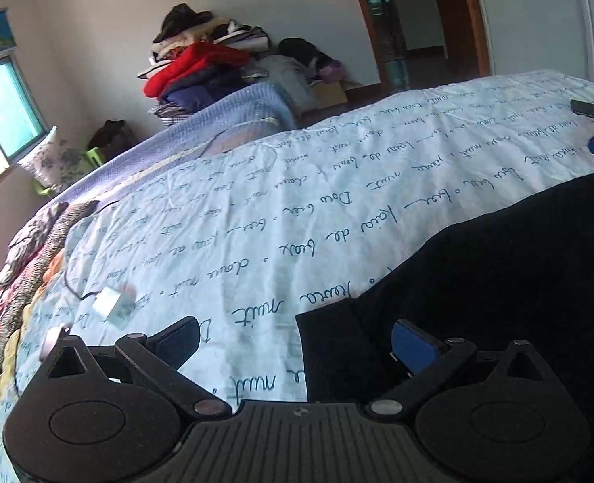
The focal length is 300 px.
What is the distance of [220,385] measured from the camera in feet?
0.651

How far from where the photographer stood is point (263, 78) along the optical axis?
1776 millimetres

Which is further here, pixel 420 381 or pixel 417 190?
pixel 417 190

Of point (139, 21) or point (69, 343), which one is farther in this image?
point (139, 21)

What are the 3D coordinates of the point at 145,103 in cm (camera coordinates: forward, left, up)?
(221.9, 133.9, 122.3)

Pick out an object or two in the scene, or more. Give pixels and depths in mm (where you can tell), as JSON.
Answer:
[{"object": "patterned quilt", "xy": [17, 301]}, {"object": "pants", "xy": [485, 293], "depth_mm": 180}]

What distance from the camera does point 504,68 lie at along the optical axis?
107.8 centimetres

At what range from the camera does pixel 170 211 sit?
0.456m

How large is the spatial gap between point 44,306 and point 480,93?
92.5 cm

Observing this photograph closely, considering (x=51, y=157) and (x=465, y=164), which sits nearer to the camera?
(x=465, y=164)

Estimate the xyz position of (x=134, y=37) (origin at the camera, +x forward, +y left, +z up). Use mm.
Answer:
(1814, 1361, 1719)

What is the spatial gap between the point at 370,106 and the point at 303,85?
153.8 centimetres

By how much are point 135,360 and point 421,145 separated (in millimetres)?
390

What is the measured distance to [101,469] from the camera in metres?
0.034

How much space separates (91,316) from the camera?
323 millimetres

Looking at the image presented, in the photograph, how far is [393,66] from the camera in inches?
124.12

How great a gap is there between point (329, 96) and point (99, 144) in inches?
76.82

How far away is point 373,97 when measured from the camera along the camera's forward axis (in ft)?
7.254
